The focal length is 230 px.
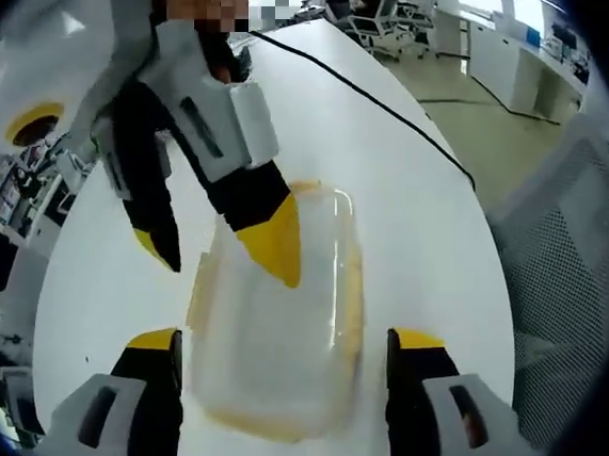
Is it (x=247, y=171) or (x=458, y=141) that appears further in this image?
(x=458, y=141)

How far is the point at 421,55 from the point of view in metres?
1.98

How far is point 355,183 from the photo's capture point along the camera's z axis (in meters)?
0.26

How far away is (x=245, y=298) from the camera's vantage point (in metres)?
0.22

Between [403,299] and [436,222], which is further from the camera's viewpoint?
[436,222]

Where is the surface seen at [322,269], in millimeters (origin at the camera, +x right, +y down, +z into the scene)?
(18, 40, 216)

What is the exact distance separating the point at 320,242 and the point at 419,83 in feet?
7.71

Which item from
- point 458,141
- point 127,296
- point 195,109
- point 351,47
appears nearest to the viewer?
point 195,109

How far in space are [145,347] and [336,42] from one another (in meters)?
0.91

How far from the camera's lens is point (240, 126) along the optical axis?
6.6 cm

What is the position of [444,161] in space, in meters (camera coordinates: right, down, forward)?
(0.183, -0.086, 0.245)

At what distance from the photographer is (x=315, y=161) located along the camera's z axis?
0.29 metres

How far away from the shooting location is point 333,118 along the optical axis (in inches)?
13.33

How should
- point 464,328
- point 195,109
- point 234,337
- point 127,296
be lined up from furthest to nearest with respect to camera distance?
point 127,296 > point 234,337 > point 464,328 > point 195,109

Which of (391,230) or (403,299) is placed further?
(391,230)

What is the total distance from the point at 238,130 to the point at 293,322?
176 millimetres

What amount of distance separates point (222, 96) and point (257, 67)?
0.75m

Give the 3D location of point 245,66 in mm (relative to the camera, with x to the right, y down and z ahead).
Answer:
(-181, -513, 566)

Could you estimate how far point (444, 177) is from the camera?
233 millimetres

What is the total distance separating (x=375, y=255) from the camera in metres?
0.21

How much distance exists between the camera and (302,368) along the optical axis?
17.1 cm

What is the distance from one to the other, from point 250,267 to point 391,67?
273.4 cm

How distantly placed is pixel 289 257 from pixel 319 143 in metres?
0.25
